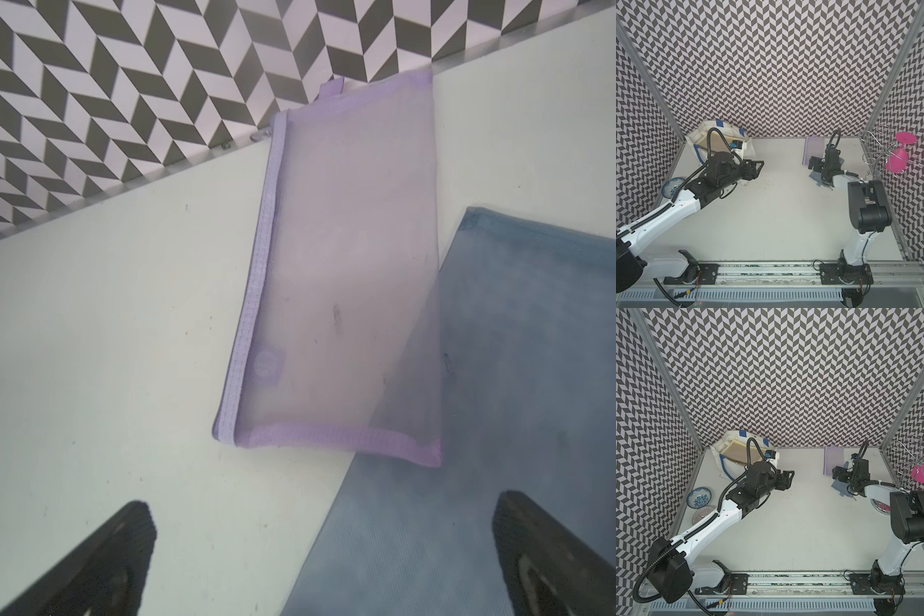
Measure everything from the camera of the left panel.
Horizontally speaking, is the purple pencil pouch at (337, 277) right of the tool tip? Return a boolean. true
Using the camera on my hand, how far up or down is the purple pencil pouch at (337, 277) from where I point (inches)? 0.7 inches up
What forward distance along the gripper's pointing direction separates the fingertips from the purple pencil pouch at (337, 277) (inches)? about 5.2 inches
